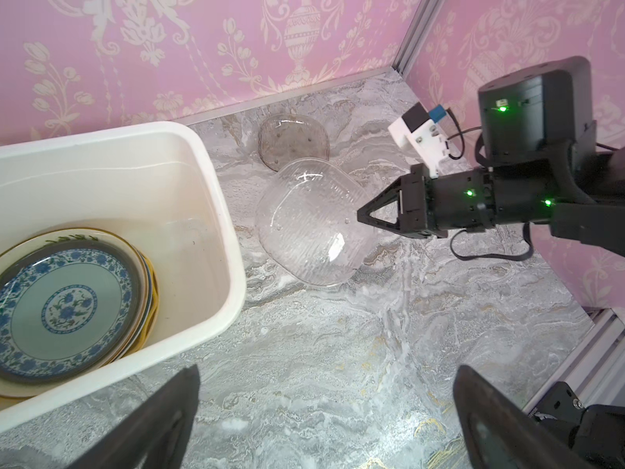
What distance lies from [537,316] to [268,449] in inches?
20.48

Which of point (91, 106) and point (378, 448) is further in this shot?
point (91, 106)

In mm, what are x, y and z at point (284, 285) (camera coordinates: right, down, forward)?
(-45, 79, 438)

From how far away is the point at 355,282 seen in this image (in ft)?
1.503

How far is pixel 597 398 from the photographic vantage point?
0.442 m

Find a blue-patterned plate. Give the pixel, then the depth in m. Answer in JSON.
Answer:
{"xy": [63, 308], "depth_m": 0.334}

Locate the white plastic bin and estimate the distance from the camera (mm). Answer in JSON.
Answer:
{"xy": [222, 211], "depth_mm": 276}

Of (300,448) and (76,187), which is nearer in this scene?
(76,187)

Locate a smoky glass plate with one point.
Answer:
(292,140)

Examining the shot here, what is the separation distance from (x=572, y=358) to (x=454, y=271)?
255 millimetres

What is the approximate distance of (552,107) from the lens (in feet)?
0.598

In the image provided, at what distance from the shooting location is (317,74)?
0.627 m

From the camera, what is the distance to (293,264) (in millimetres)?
453

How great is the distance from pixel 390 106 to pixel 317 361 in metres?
0.565

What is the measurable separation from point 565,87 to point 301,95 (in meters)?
0.519

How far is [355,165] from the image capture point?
55.4cm

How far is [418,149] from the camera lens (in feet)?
0.984

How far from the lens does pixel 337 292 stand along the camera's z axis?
447 millimetres

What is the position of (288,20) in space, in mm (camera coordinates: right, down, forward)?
(-43, -374, 488)

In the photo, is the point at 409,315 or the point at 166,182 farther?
the point at 409,315
